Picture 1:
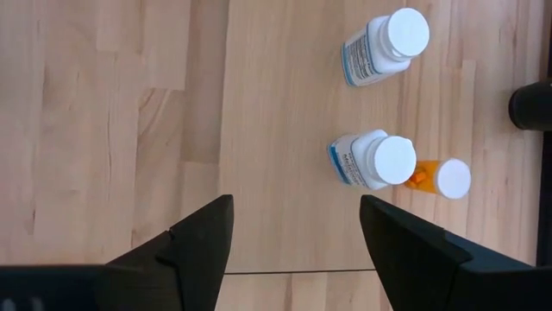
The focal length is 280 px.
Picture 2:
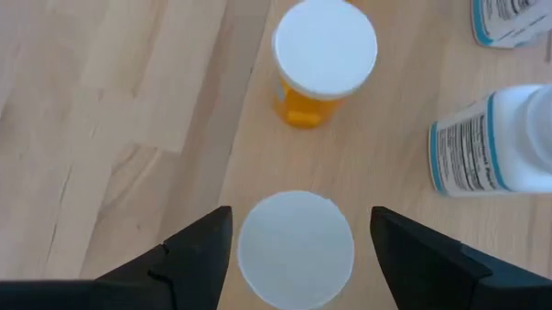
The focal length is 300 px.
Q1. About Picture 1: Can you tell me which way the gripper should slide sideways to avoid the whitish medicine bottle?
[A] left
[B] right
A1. A

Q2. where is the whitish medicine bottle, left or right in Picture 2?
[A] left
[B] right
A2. B

